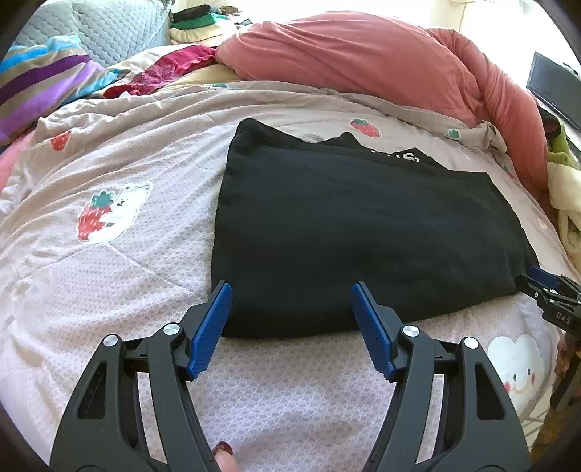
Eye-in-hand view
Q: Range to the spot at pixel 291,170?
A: 7.9 inches
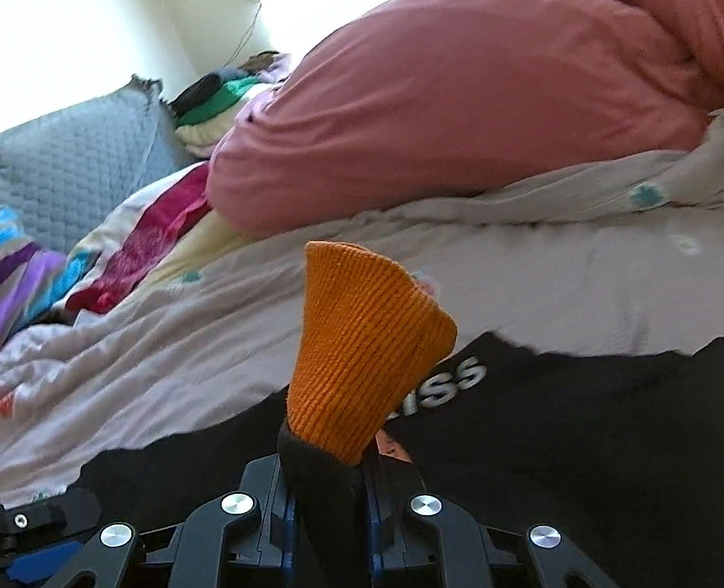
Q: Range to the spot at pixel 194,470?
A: 9.3 inches
